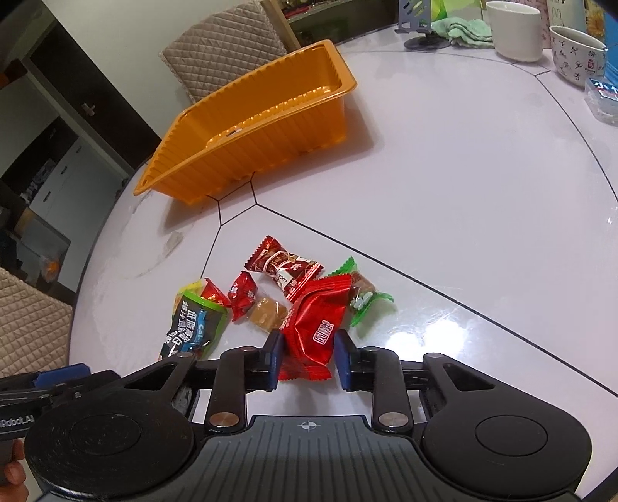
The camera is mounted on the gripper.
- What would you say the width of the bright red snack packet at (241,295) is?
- 20 mm
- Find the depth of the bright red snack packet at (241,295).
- 199 mm
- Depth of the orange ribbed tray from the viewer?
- 224 mm
